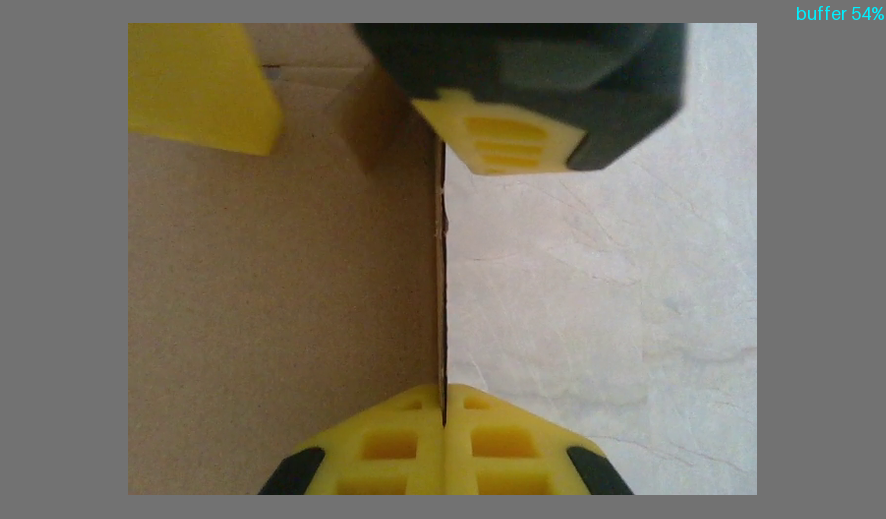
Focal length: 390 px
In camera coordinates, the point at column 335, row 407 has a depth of 129mm.
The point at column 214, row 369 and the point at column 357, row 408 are 49mm apart.
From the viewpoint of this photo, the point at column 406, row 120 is 144mm away.
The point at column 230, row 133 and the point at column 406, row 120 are 64mm apart.
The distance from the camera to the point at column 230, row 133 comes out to 101mm.
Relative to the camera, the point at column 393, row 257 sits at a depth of 138mm.
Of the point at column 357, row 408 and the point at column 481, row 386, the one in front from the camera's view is the point at column 357, row 408.
